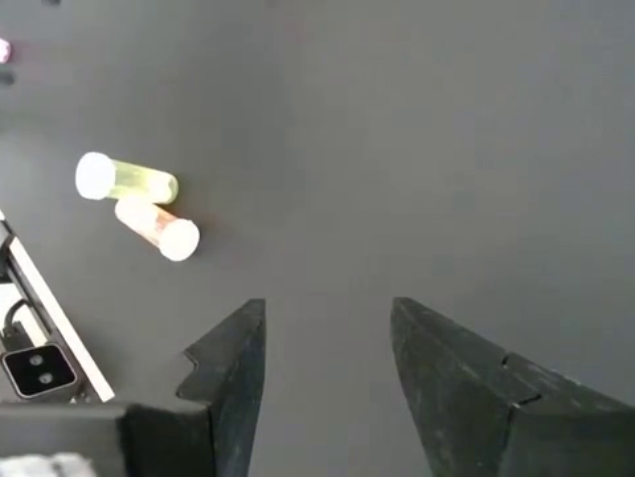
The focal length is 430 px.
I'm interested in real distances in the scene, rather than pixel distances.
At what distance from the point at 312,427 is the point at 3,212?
364 millimetres

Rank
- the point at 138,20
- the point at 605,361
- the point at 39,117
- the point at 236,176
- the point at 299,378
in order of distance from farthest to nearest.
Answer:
the point at 39,117
the point at 138,20
the point at 236,176
the point at 299,378
the point at 605,361

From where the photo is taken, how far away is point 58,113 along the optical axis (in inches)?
14.10

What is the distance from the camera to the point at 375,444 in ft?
0.728

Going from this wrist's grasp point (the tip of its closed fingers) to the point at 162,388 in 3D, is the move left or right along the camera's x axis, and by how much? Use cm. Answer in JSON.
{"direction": "left", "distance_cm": 2.4}

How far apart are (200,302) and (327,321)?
0.092 m

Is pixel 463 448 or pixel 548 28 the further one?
pixel 548 28

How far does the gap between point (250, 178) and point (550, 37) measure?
167 mm

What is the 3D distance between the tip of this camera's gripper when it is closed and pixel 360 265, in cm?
12.2

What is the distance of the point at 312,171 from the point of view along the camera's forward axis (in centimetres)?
24.5

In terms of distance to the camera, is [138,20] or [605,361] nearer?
[605,361]

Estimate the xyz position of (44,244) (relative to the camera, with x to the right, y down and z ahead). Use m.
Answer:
(-0.241, 0.005, 0.359)

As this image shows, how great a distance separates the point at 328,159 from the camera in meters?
0.241

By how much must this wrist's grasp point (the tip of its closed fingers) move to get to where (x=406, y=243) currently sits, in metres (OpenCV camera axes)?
(0.042, -0.017, 0.110)

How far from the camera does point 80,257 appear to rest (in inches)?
13.20

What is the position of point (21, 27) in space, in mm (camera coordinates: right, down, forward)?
(-285, -204, 391)

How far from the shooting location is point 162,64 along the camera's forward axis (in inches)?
11.92

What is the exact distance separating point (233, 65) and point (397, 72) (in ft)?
0.361

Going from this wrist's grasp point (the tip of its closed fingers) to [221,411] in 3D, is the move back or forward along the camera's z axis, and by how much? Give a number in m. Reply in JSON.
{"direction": "back", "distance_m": 0.048}

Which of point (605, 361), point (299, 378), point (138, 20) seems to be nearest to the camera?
point (605, 361)

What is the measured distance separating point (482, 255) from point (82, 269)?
0.297 m

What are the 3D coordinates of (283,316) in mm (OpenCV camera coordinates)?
(-20, 45, 249)

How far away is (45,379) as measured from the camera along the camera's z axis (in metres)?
0.301

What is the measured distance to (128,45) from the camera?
0.320 meters

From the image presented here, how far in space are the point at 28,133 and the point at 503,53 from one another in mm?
395

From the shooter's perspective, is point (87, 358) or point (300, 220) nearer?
point (300, 220)

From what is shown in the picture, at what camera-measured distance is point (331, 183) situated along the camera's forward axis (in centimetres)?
24.0
